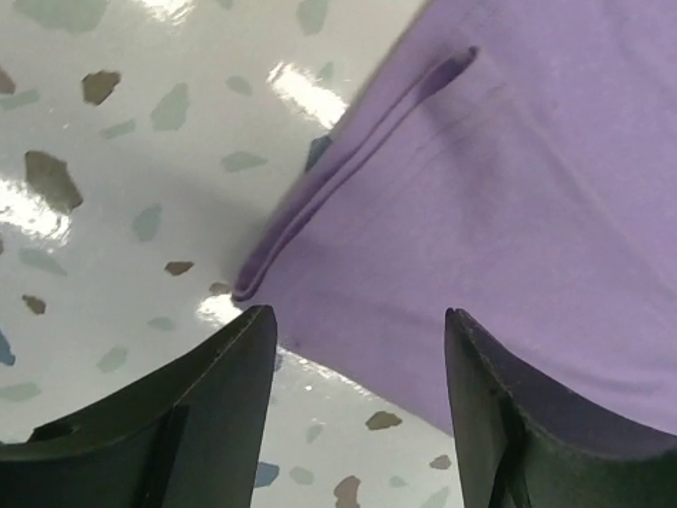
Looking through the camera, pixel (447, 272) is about 22.2 centimeters away.
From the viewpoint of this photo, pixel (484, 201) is 21.7 centimeters away.
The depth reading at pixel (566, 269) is 23.6 centimeters.
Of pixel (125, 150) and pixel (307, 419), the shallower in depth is pixel (125, 150).
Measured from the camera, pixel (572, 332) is 24.6 centimeters away.
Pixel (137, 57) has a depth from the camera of 17.4 centimeters.
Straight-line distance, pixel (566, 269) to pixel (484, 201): 5.4 centimeters.
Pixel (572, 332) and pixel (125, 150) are 19.8 centimeters apart.
